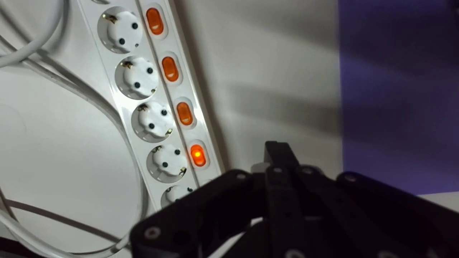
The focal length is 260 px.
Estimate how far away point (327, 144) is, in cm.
28.3
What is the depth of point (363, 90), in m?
0.269
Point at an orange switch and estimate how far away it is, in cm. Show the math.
Pixel: (169, 66)
Edge pixels: (166, 57), (174, 81)
Span in pixels = √((174 - 166)² + (81 - 57)²) = 25 px
Physical span ≈ 2.2 cm
Distance from the camera = focal length × physical span / span in pixels = 260 × 2.2 / 25 = 22.9 cm
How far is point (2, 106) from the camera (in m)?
0.282
